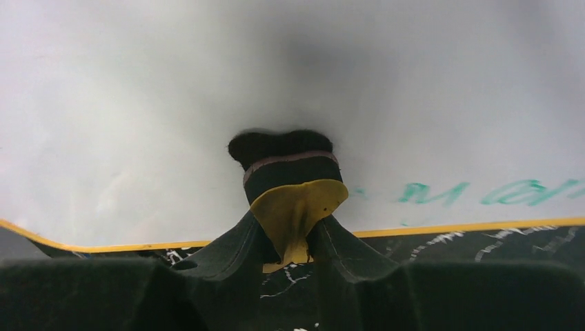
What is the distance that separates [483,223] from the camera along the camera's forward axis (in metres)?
0.167

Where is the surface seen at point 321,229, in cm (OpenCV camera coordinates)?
(1.1, 2.3, 11.0)

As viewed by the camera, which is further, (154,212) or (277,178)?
(154,212)

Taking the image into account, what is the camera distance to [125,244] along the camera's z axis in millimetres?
209

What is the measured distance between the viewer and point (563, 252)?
0.532ft

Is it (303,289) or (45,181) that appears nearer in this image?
(45,181)

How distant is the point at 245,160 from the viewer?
13.9 cm

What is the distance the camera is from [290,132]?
13.1 cm

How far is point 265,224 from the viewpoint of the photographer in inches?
4.55

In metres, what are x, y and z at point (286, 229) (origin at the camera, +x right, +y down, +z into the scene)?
(-0.003, 0.024, 0.120)

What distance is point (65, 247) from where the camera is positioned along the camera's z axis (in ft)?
0.709

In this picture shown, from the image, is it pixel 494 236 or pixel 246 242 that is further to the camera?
pixel 494 236

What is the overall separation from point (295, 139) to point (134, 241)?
5.67 inches

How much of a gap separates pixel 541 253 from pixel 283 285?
0.569ft

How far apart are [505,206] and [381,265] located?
0.123 meters

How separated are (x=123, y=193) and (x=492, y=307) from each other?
0.182 metres

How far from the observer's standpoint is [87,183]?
0.166 metres
